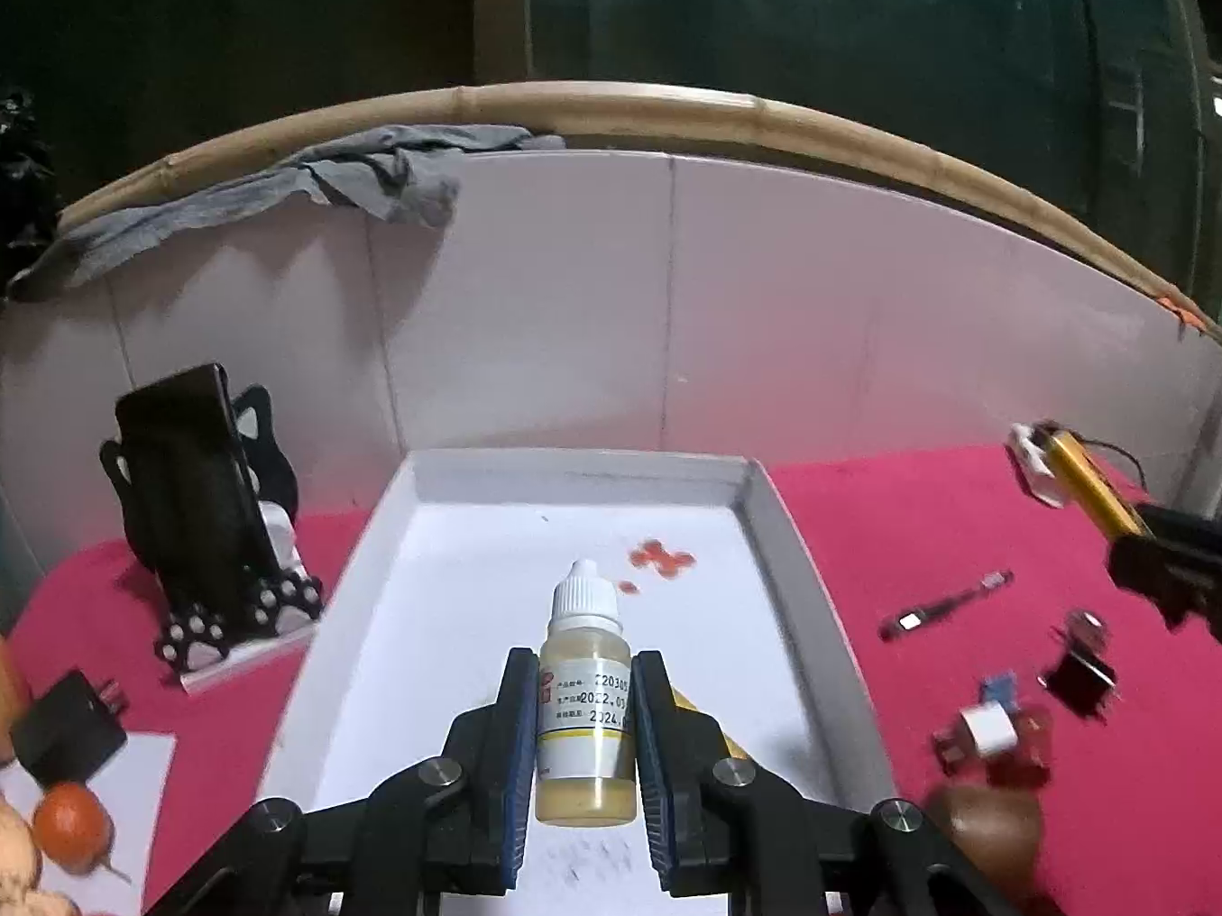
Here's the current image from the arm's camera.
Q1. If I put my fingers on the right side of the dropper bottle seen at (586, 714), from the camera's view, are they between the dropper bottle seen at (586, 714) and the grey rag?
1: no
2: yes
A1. 1

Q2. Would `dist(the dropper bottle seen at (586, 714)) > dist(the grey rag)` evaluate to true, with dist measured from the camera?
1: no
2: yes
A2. 1

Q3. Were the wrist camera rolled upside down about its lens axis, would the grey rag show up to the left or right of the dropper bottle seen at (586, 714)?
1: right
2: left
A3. 1

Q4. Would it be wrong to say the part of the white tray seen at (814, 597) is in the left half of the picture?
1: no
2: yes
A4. 2

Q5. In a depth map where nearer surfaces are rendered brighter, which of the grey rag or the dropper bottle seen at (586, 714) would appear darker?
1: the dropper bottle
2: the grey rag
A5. 2

